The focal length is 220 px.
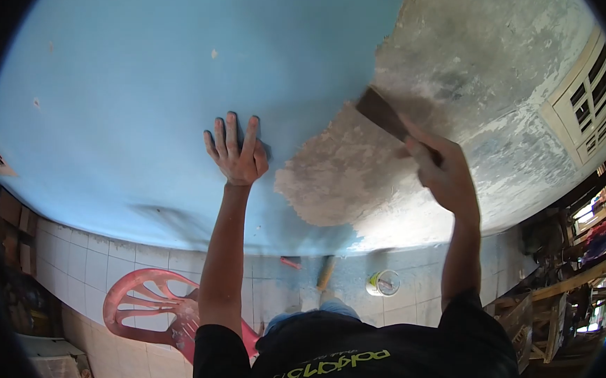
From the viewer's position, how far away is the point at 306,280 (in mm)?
1317

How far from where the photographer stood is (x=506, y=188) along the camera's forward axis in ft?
1.90

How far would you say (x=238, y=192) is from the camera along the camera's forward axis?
38.8 cm

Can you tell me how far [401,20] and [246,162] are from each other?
307 millimetres

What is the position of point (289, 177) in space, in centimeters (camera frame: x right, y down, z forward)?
(-3.0, -2.5, 46.5)

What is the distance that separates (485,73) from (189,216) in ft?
2.93

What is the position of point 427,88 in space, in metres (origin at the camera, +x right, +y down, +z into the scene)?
(0.174, -0.142, 0.242)

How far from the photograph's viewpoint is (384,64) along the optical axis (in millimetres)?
214

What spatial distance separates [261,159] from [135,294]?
5.064ft

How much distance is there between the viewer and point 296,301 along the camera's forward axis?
4.072 feet

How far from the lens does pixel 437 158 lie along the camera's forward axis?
226mm

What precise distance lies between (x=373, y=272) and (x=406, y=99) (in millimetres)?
1395

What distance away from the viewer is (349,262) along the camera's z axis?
1.41 meters

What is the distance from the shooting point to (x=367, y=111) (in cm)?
27.2

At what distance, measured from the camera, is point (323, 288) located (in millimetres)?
1300

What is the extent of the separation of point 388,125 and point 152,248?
65.87 inches

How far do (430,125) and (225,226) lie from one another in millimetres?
397

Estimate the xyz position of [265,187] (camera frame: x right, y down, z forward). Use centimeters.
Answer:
(-8.8, -0.3, 50.9)
